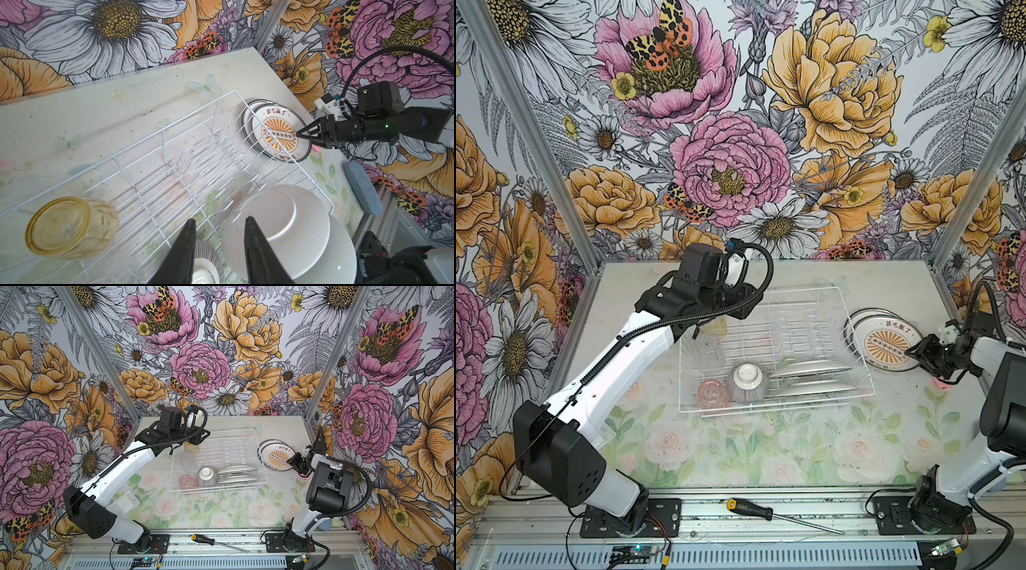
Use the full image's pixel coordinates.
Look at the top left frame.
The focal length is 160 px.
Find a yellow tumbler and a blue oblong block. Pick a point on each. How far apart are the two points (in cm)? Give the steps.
Yellow tumbler: pixel (69, 226), depth ≈ 19.8 cm
Blue oblong block: pixel (363, 189), depth ≈ 50.3 cm
Difference in the image plane ≈ 64.1 cm
Depth difference = 50.3 - 19.8 = 30.5 cm
Distance = √(difference in the image plane² + depth difference²) = √(64.1² + 30.5²) = 71.0 cm
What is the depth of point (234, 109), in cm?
51.8
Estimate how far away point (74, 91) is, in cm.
38.4
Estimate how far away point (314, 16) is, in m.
0.558
